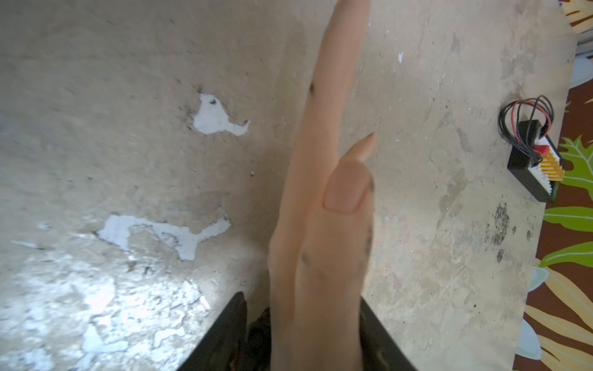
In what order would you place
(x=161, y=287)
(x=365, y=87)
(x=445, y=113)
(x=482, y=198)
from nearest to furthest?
(x=161, y=287)
(x=365, y=87)
(x=445, y=113)
(x=482, y=198)

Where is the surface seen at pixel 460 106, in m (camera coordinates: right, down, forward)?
(0.181, -0.080, 0.228)

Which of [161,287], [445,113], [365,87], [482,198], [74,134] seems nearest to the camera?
[74,134]

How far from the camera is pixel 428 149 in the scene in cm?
20.9

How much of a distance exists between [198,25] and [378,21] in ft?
0.46

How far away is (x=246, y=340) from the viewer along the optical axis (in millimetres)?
92

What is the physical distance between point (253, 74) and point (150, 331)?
15.1cm

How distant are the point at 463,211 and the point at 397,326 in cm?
14.7

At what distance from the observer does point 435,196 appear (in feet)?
0.73

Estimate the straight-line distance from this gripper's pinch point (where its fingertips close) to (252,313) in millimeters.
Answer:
64

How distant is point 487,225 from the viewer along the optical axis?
0.908 feet

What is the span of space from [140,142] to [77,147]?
25 mm

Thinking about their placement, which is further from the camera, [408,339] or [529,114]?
[529,114]

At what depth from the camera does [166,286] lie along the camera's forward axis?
118 mm

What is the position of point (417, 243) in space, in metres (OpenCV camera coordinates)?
(0.127, 0.057, 0.215)

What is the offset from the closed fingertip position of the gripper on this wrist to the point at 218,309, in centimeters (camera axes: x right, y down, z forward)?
(-4.9, 2.3, 3.7)

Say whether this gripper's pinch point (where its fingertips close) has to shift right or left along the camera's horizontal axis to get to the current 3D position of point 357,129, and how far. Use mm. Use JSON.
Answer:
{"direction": "right", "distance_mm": 50}

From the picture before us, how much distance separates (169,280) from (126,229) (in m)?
0.04

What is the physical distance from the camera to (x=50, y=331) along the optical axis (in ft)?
0.32

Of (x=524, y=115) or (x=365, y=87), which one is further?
(x=524, y=115)

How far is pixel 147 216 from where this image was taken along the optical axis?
0.365ft

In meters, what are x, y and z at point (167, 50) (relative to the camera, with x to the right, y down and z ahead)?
(-0.067, -0.066, 0.109)

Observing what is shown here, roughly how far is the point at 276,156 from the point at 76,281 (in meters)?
0.12

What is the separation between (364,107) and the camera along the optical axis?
16.9 cm

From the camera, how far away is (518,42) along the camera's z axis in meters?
0.27

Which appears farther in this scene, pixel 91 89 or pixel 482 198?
pixel 482 198

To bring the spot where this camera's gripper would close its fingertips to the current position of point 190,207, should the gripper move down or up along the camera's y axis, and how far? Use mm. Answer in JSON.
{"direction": "up", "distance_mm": 39}
